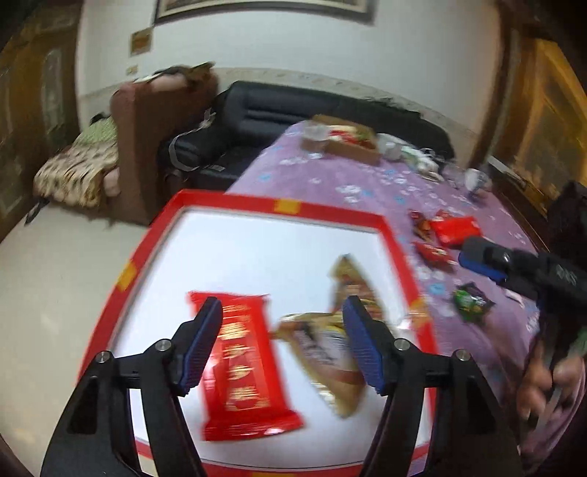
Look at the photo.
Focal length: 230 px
1. The green packet — depth?
I'd estimate 7.9 inches.
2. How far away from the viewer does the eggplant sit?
The camera can't see the eggplant from here.
3. At which pixel can you see a red packet, and how far away, in inches?
(246,367), 4.9 inches
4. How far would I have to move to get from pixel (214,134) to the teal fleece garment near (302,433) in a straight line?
The camera can't see the teal fleece garment from here.
5. The red-rimmed box near (235,200): less than 22 inches from camera?
Yes.
6. Is the purple tablecloth near (330,176) farther from the camera than pixel (459,338), or is it the other way around?
The purple tablecloth near (330,176) is further away.
